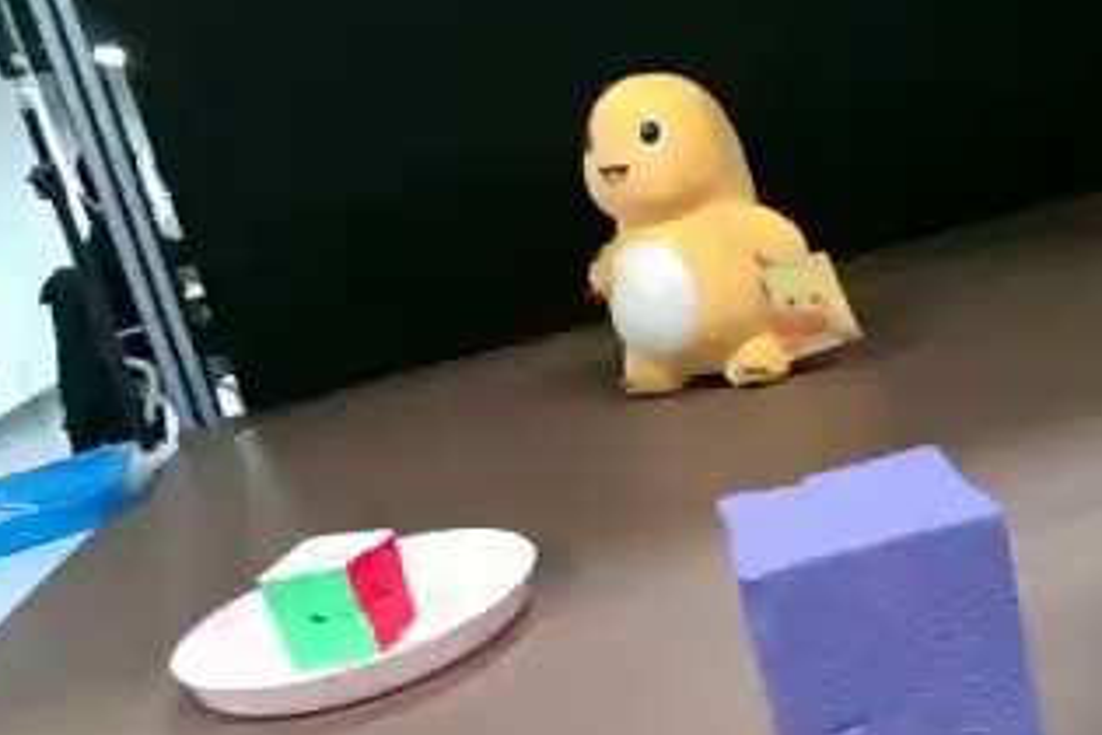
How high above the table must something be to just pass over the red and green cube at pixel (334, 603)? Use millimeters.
55 millimetres.
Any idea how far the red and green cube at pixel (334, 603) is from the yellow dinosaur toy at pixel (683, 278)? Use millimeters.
446 millimetres.
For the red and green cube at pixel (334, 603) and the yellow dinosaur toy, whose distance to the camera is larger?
The yellow dinosaur toy.
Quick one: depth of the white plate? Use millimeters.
693 millimetres.
